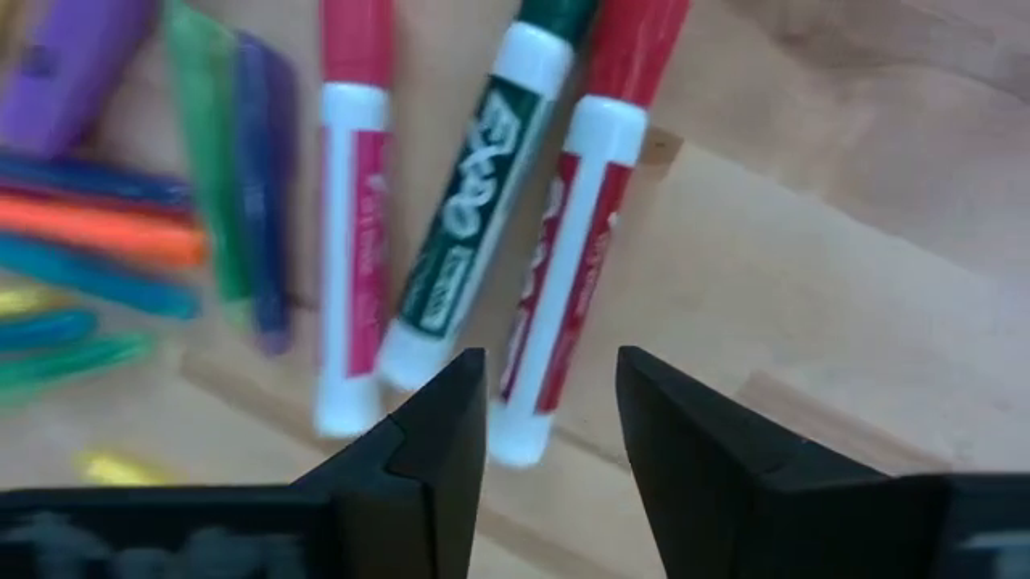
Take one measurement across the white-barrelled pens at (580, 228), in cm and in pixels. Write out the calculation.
Real span ≈ 1.7 cm
Edges: (544, 216), (608, 237)
Span in pixels = √((608 - 544)² + (237 - 216)²) = 67 px
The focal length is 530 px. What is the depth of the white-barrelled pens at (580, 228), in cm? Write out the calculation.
Depth = focal length · real span / span in pixels = 530 · 1.7 / 67 = 13.4 cm
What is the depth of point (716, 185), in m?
0.133
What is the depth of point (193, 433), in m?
0.183
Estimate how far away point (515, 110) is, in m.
0.124
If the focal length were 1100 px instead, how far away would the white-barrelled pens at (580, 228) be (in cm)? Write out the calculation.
Depth = focal length · real span / span in pixels = 1100 · 1.7 / 67 = 27.9 cm
